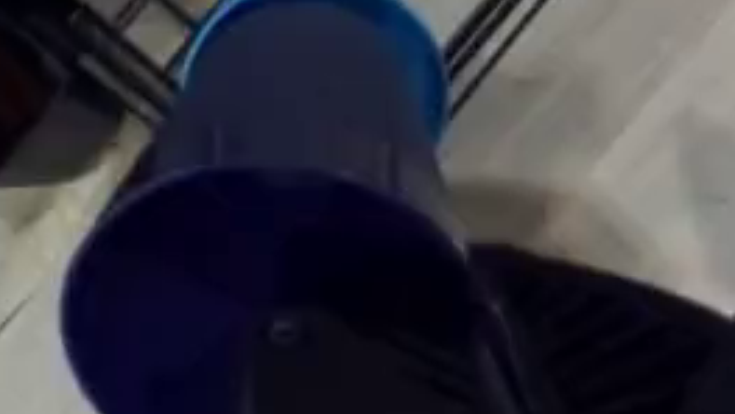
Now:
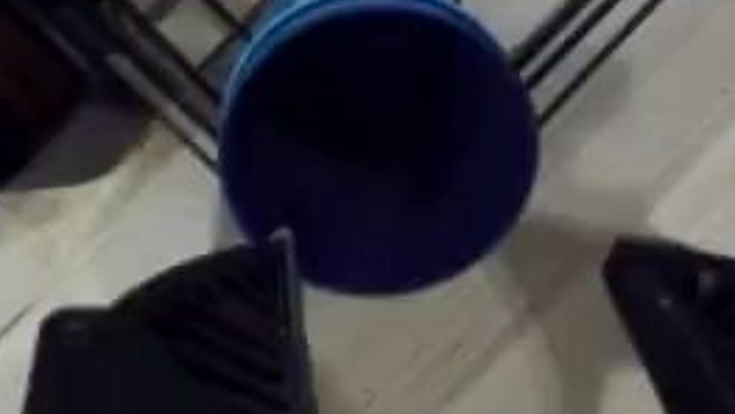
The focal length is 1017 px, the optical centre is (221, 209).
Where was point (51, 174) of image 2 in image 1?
[32, 171]
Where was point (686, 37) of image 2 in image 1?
[612, 7]
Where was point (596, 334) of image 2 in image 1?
hidden
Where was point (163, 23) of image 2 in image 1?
[129, 31]
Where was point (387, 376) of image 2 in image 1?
hidden
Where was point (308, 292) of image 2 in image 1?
hidden
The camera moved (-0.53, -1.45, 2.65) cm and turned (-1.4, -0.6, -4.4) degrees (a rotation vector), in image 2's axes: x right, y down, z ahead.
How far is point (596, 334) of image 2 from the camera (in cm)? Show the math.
Match in image 1: hidden, so can't triangulate
Estimated depth ≈ 36.6 cm
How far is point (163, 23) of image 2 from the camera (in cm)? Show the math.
Match in image 1: (129, 31)
Lens distortion: small
Corrected for the turn = (129, 31) rotated by (1.4, 0.6, 4.4) degrees = (154, -1)
Shift in y = -1 − 23 = -24 px
Pixels from centre = -1 − 209 = -210 px
Depth = (focal length × move down − pixels from centre × move ahead) ÷ shift = (1017 × (-1.45) − (-210) × 2.65) ÷ (-24) = (-1474.65 − (-556.5)) ÷ (-24) = -918.15 ÷ (-24) = 38.3 cm
